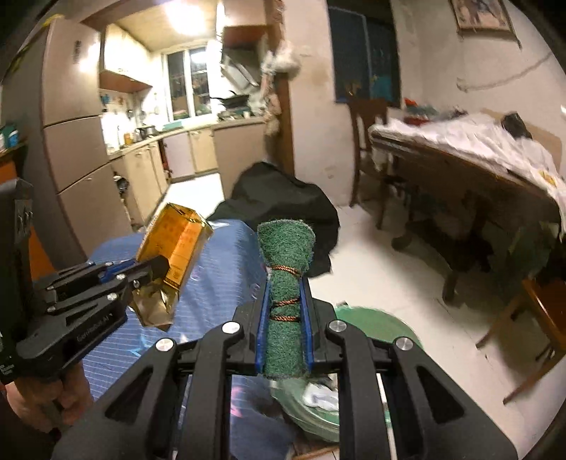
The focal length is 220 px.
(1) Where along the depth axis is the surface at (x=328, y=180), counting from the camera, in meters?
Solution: 1.696 meters.
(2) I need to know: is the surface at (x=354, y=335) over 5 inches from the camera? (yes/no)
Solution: no
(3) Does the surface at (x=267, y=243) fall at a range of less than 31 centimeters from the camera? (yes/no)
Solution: yes
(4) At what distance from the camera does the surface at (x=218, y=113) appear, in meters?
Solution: I'd say 1.966 meters.
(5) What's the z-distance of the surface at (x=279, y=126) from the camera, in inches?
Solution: I'd estimate 57.3 inches.
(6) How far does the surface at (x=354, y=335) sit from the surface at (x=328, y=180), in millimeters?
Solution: About 1723 millimeters apart.
